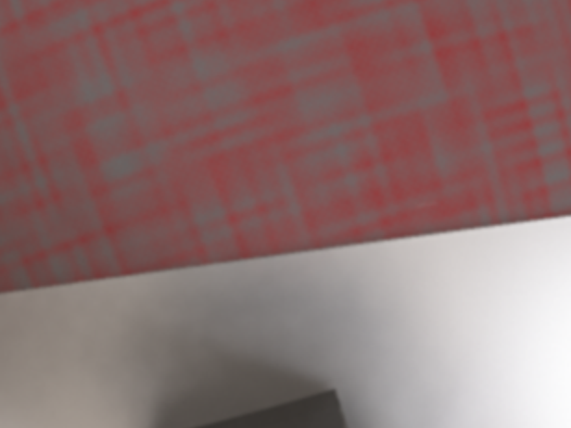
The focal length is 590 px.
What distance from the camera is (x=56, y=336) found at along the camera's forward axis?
121 mm

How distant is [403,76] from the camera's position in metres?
0.113

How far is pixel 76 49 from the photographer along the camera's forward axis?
0.111 meters

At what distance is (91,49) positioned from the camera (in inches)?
4.36

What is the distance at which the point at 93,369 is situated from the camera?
122mm

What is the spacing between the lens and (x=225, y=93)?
11.3 cm

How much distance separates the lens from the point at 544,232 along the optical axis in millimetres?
119

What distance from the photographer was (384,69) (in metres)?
0.113

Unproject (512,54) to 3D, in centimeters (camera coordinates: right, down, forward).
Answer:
(4.6, -3.3, 11.3)

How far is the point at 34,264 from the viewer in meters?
0.118
